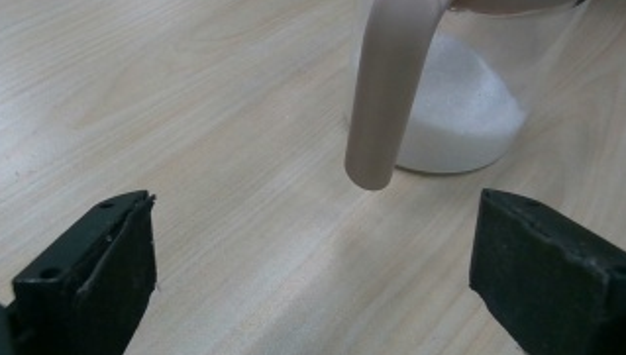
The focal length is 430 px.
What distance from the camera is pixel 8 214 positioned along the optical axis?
0.555ft

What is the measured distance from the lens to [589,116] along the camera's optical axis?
0.216 meters

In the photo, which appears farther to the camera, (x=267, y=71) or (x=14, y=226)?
(x=267, y=71)

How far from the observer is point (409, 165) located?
18.6cm

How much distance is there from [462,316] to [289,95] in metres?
0.133

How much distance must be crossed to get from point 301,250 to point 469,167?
8.2cm

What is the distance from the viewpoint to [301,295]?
0.152 metres

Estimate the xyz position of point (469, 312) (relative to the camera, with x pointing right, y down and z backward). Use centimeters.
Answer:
(5.4, 4.7, -15.0)

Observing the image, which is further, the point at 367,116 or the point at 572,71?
the point at 572,71

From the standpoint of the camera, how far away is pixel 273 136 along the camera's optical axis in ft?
0.667

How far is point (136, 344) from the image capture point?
0.452ft

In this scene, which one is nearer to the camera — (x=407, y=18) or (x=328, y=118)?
(x=407, y=18)

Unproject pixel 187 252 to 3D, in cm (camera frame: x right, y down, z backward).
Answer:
(-4.9, 2.9, -16.1)

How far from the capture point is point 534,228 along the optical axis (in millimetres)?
81

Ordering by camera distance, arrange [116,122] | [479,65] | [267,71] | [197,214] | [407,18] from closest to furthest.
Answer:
[407,18] < [479,65] < [197,214] < [116,122] < [267,71]

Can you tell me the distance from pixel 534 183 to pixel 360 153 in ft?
0.296

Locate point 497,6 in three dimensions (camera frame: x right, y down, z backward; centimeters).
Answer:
(5.2, -4.9, -12.6)

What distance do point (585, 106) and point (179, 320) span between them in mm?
214

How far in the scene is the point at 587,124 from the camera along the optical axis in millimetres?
212

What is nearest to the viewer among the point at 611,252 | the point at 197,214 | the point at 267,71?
the point at 611,252

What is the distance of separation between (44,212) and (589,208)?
8.85 inches

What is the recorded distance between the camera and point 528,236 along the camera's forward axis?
0.081 m

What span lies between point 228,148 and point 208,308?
3.09 inches
